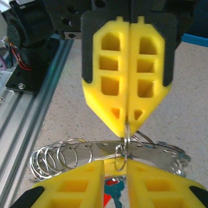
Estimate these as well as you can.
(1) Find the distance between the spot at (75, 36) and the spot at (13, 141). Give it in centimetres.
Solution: 26.9
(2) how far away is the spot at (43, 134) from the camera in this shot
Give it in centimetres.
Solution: 33.9
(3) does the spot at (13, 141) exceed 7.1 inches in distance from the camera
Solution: yes
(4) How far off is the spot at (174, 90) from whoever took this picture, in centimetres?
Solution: 45.4
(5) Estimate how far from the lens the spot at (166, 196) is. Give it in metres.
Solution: 0.056
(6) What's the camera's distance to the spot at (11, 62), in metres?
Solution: 0.431
